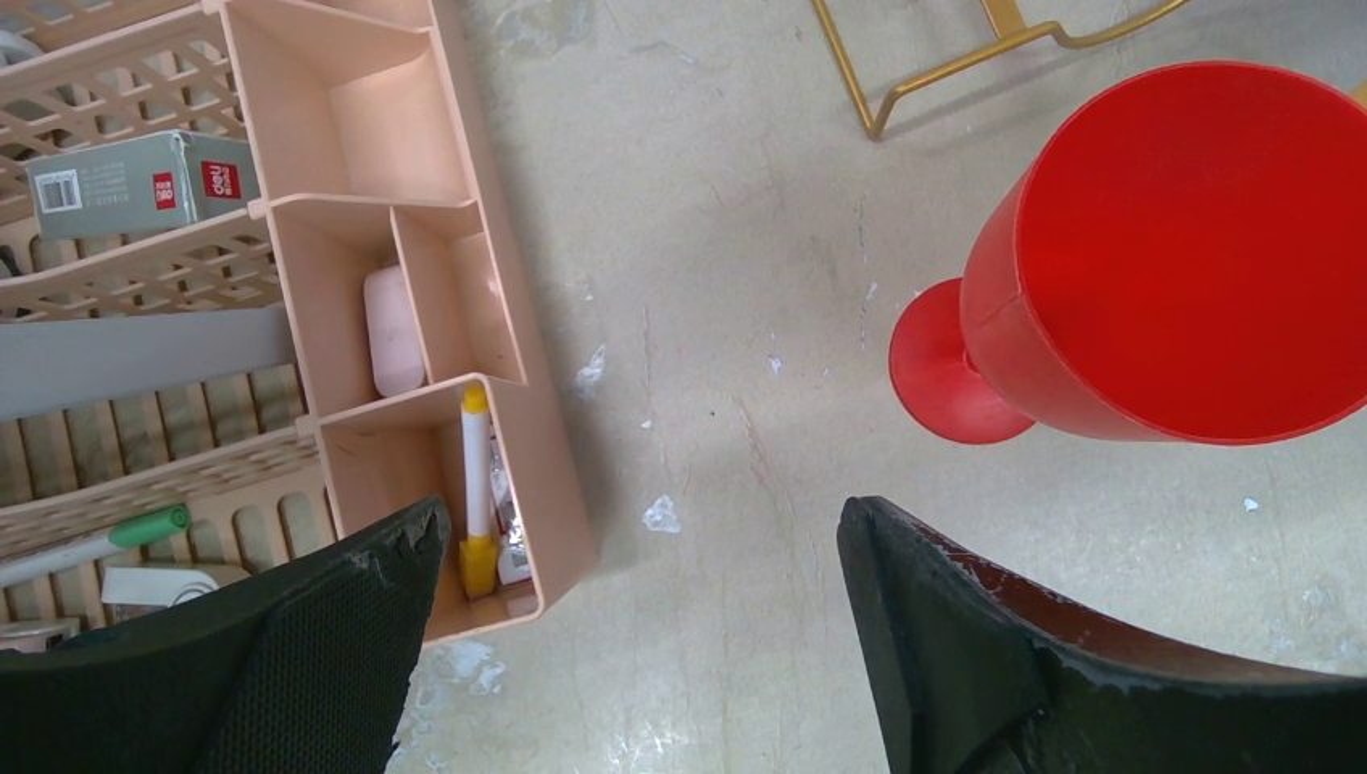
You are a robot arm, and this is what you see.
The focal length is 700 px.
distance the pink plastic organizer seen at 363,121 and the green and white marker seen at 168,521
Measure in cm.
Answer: Around 20.2 centimeters.
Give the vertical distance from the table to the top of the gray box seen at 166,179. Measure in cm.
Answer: Around 9.4 centimeters.
